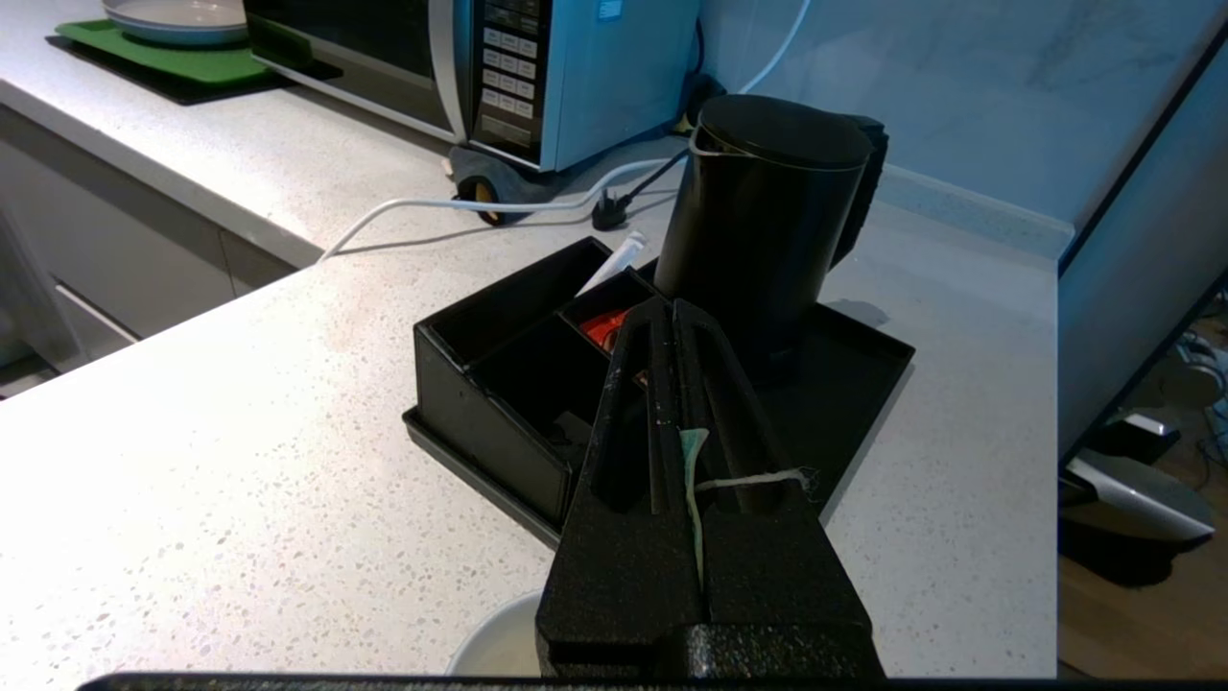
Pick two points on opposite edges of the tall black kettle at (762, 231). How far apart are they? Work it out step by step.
Real span: about 12.8 cm
Opposite edges: (675, 202), (840, 257)
Span in pixels = sqrt((840 - 675)^2 + (257 - 202)^2) = 174 px
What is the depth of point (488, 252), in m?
0.592
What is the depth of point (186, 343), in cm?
44.0
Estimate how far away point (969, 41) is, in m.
0.725
